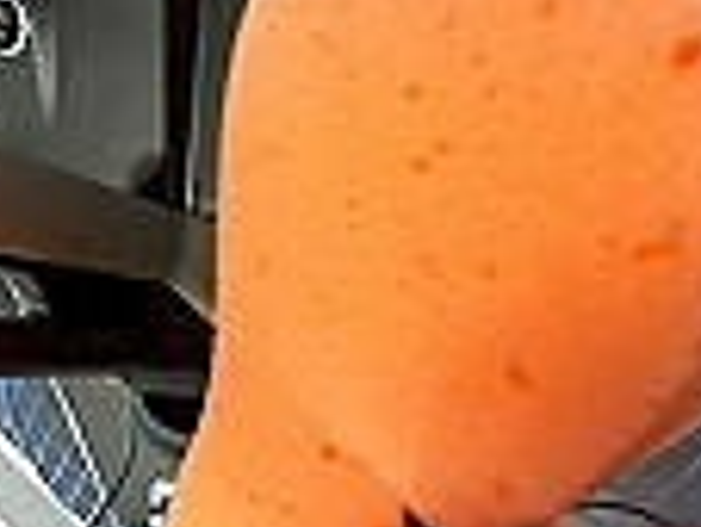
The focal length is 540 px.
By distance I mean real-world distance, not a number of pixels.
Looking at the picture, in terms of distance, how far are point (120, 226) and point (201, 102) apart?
0.30 meters

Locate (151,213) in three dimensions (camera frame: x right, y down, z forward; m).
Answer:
(-0.083, -0.021, 0.229)

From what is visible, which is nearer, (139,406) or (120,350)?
(120,350)

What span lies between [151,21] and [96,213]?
1.048 feet

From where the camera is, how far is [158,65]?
17.95 inches

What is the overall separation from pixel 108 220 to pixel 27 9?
418 millimetres

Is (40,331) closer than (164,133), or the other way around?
(40,331)

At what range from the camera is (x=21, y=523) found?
1033 mm

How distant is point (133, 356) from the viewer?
9.35 inches

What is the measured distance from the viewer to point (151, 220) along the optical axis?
0.23 metres

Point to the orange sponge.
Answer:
(505, 244)

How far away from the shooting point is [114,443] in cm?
49.5

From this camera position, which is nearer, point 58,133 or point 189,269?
point 189,269

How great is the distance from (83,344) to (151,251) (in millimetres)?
46

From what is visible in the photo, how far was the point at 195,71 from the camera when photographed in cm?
47.9

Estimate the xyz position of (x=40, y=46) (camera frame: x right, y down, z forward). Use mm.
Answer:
(-287, -201, 508)

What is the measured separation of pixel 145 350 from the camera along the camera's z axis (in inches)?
9.49

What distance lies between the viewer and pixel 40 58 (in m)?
0.51
